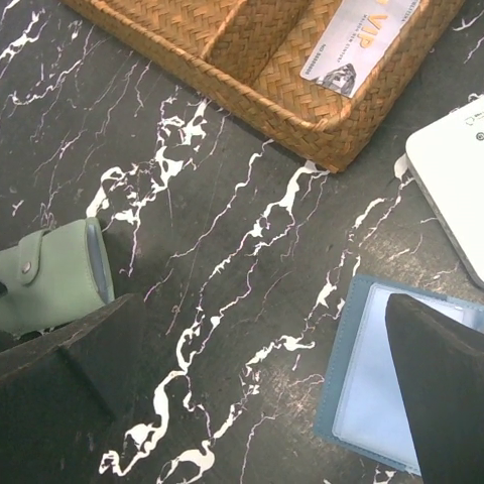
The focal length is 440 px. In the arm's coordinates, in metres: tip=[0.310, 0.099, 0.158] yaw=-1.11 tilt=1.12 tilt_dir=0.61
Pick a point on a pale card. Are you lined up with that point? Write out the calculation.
Pale card: pixel (356, 40)
Where the gripper would land if lowered vertically: (320, 320)
Offset right in the picture ≈ 0.035 m
Offset up in the picture ≈ 0.192 m
Picture right, in the arm's axes = (cos(yaw), sin(yaw)) = (cos(-1.11), sin(-1.11)) = (0.445, -0.896)
Picture up, in the arm's axes = (-sin(yaw), cos(yaw)) = (0.896, 0.445)
Move = offset right × picture right + offset up × picture up = 0.035 × (0.445, -0.896) + 0.192 × (0.896, 0.445) = (0.188, 0.054) m
Target = tip + move = (0.310, 0.099) + (0.188, 0.054) = (0.498, 0.153) m
Distance to move = √(0.188² + 0.054²) = 0.196 m
Lined up (within 0.02 m)? 0.196 ≥ 0.02, so no
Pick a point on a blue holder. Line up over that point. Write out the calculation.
Blue holder: pixel (376, 393)
Where the gripper would land if lowered vertically: (320, 320)
Offset right in the picture ≈ 0.034 m
Offset up in the picture ≈ -0.044 m
Picture right, in the arm's axes = (cos(yaw), sin(yaw)) = (cos(-1.11), sin(-1.11)) = (0.445, -0.896)
Picture up, in the arm's axes = (-sin(yaw), cos(yaw)) = (0.896, 0.445)
Move = offset right × picture right + offset up × picture up = 0.034 × (0.445, -0.896) + (-0.044) × (0.896, 0.445) = (-0.024, -0.050) m
Target = tip + move = (0.310, 0.099) + (-0.024, -0.050) = (0.286, 0.049) m
Distance to move = √((-0.024)² + (-0.050)²) = 0.055 m
Lined up to begin with (within 0.02 m)? 0.055 ≥ 0.02, so no
